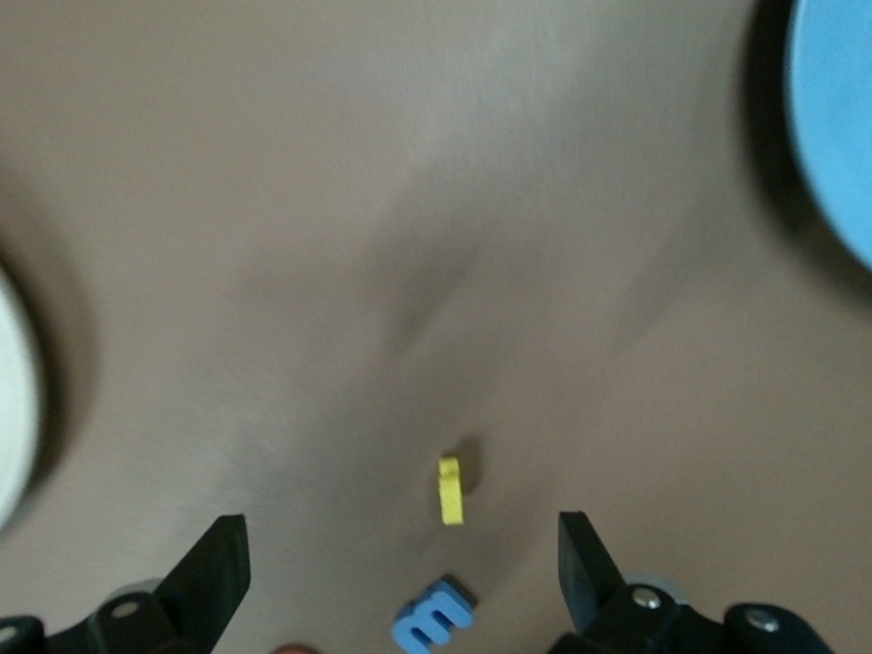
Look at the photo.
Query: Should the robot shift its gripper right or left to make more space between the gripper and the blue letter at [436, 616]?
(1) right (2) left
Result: (2)
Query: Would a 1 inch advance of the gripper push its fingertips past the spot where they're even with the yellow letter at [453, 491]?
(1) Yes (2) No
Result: (2)
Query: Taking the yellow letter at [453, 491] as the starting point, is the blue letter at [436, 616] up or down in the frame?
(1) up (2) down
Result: (2)
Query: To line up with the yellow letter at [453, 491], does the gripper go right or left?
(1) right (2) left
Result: (1)
